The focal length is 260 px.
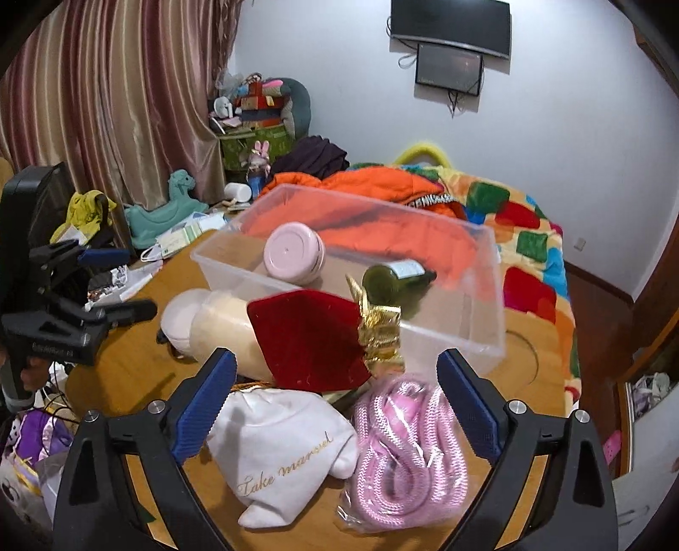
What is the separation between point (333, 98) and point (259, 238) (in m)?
1.735

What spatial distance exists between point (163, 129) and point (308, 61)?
1130mm

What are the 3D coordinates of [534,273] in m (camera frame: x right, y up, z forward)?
(0.505, 0.021, 0.524)

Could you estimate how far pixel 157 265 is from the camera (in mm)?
740

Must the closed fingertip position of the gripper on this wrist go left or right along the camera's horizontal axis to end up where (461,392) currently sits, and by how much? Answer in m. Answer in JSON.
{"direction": "right", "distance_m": 0.045}

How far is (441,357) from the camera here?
10.1 centimetres

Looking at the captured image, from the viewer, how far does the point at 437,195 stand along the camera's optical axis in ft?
1.419

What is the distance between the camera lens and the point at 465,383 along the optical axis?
0.079m

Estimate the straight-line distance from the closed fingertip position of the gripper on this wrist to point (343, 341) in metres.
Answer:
0.022

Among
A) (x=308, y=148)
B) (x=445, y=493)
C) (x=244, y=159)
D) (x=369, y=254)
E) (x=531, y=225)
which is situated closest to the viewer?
(x=445, y=493)

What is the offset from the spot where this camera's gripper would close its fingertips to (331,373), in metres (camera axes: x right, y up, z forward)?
(-0.003, -0.023, 0.033)

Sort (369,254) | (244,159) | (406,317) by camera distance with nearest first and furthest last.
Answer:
(406,317), (369,254), (244,159)

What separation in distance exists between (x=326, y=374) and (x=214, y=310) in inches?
3.56

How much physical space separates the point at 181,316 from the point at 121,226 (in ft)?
5.281

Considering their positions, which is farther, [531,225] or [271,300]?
[531,225]

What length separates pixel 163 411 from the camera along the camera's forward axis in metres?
0.060

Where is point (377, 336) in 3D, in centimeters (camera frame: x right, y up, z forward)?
(2.4, -3.1, 14.4)

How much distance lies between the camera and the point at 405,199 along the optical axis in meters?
0.399

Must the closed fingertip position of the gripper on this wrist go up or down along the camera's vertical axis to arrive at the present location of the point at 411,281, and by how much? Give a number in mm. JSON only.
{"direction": "up", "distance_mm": 37}

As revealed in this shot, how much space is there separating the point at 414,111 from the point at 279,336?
1.740 meters

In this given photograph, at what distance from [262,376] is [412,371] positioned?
10.9 centimetres

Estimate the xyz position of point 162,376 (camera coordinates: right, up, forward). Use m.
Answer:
(-0.162, -0.090, 0.198)

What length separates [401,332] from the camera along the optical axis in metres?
0.157

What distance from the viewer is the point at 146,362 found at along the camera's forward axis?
0.677 ft

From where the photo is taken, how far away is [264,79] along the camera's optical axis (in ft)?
5.156

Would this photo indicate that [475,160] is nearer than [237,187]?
No
